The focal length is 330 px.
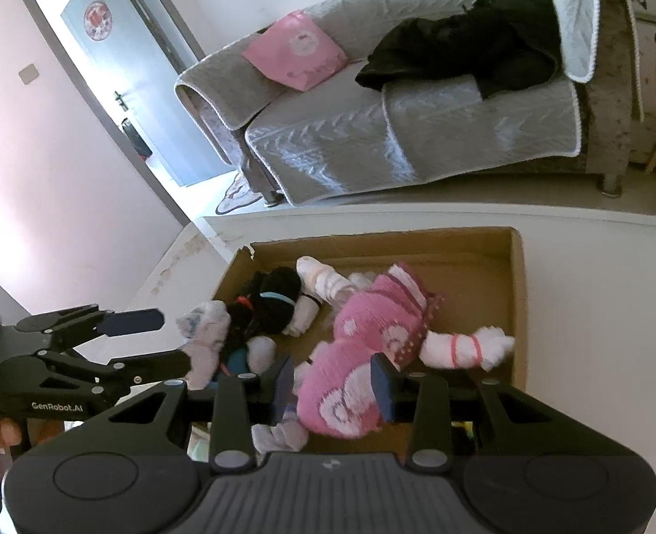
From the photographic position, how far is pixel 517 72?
65.8 centimetres

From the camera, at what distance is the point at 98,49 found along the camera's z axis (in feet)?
5.194

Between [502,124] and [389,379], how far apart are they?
92.3 cm

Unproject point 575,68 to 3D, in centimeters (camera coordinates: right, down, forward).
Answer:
(60.8, -50.4, 54.5)

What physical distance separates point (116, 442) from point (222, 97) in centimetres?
135.8

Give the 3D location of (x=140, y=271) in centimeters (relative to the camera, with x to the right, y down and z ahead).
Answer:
(-92.7, 1.1, 147.3)

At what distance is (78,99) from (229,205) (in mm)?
1041

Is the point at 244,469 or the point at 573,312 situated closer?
the point at 244,469

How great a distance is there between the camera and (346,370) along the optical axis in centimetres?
21.8

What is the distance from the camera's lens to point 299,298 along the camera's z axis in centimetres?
34.0

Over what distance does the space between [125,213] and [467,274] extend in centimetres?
157.0

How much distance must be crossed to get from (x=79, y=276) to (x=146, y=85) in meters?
1.435

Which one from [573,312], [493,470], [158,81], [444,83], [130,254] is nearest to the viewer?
[493,470]

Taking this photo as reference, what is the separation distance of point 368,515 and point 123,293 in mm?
1678

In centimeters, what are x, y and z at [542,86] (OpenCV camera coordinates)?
(55.3, -47.8, 64.5)

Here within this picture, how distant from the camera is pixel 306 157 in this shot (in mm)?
1187

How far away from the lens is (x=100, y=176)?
1.253m

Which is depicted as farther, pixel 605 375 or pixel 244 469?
pixel 605 375

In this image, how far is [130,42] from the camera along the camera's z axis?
1.537m

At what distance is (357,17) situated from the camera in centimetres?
115.7

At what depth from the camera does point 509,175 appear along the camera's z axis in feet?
3.394

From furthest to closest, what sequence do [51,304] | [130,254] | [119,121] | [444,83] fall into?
[119,121] > [130,254] > [51,304] > [444,83]

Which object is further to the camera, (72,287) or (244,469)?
(72,287)
